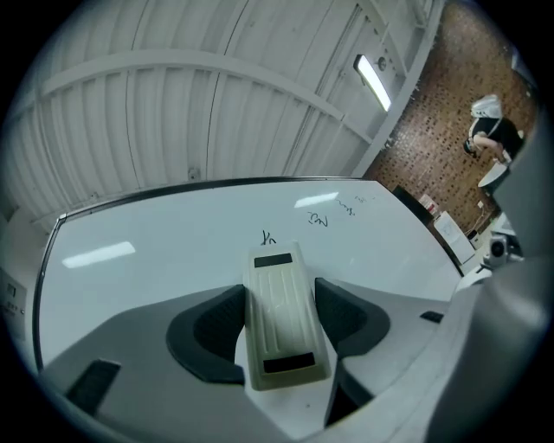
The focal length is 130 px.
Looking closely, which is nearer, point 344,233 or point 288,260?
point 288,260

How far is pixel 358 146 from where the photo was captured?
7.348 ft

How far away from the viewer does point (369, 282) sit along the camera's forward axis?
0.531 feet

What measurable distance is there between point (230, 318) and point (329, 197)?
30.3cm

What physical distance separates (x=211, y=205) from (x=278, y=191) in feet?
0.417

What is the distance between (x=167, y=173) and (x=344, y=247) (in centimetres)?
161.7

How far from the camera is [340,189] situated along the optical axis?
1.194 feet

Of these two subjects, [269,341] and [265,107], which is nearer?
[269,341]

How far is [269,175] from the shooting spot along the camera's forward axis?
6.041ft

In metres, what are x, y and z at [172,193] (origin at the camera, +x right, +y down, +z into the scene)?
(-0.168, -0.044, 0.172)

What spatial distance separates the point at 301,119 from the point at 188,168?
4.753ft

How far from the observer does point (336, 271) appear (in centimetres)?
16.2

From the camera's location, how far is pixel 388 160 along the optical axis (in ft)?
6.626

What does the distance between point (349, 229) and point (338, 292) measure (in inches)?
7.97

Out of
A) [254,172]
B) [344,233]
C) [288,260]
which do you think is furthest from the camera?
[254,172]

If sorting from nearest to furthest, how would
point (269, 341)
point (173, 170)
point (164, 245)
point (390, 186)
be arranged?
point (269, 341), point (164, 245), point (173, 170), point (390, 186)

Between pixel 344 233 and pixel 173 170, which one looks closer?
pixel 344 233

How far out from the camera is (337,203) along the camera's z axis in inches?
11.53

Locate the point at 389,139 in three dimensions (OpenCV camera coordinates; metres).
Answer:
(2.196, -1.617, 1.879)

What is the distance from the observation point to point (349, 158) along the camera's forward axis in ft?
7.946

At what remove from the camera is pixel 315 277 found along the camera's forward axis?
150 millimetres

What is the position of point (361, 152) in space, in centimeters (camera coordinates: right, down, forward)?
(176.9, -146.0, 233.2)

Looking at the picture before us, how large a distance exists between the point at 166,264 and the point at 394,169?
3209 mm
